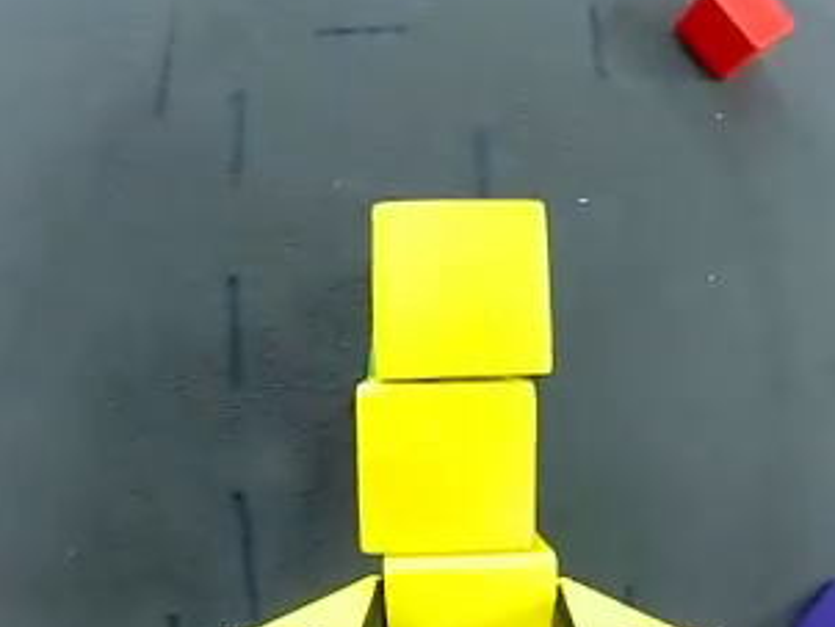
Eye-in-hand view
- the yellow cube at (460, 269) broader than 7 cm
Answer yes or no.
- no
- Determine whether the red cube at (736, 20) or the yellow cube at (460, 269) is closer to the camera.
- the yellow cube
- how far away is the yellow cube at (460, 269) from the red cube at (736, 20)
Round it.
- 16 cm
